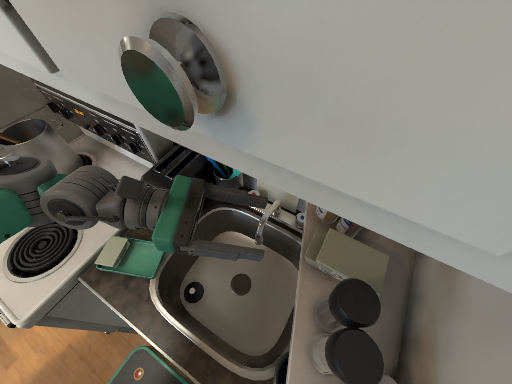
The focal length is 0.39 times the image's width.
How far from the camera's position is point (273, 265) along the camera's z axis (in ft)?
2.775

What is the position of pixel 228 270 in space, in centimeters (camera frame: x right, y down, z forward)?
(-10.8, 30.8, 83.8)

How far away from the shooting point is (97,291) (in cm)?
65.2

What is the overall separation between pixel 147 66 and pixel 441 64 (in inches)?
4.77

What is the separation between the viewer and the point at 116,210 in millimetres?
288

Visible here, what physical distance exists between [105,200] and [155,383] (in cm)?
118.1

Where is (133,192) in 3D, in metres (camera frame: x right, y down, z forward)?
(-0.141, 0.001, 0.246)

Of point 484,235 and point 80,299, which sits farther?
point 80,299

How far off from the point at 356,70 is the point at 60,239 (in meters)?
0.980

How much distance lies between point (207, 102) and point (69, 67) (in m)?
0.180

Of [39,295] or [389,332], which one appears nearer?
[389,332]

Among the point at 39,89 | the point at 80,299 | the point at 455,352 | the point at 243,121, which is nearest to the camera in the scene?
the point at 243,121

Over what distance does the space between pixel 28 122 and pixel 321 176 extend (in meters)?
1.149

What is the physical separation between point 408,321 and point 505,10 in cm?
39.4

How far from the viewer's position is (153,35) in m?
0.121

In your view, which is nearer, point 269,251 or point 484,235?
point 484,235

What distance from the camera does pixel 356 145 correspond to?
10.8cm

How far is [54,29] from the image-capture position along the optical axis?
176mm

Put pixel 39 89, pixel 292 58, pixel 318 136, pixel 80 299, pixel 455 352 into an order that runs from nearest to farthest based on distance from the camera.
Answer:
pixel 292 58 < pixel 318 136 < pixel 455 352 < pixel 80 299 < pixel 39 89

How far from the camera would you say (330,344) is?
0.710 feet

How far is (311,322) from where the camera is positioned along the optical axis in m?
0.328

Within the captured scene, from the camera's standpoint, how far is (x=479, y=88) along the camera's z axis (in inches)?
2.76

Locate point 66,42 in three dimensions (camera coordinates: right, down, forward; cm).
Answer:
(-16.0, -12.6, 18.0)
